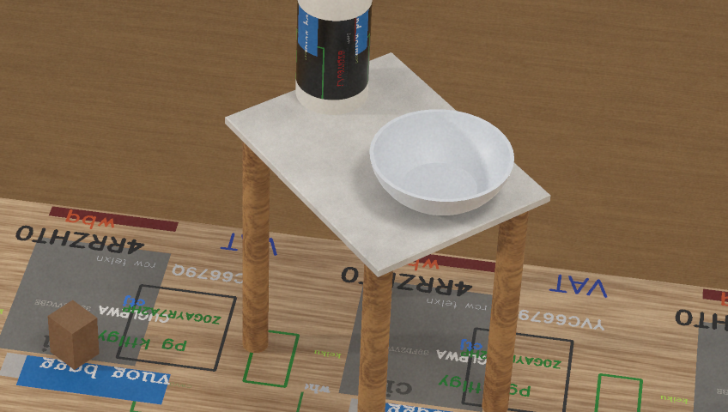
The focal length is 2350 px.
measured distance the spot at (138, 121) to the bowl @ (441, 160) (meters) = 1.68
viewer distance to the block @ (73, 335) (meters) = 1.96
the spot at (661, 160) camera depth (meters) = 3.43
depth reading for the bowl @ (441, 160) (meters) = 1.82
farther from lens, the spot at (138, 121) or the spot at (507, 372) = spot at (138, 121)
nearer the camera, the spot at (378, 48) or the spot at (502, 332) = spot at (502, 332)
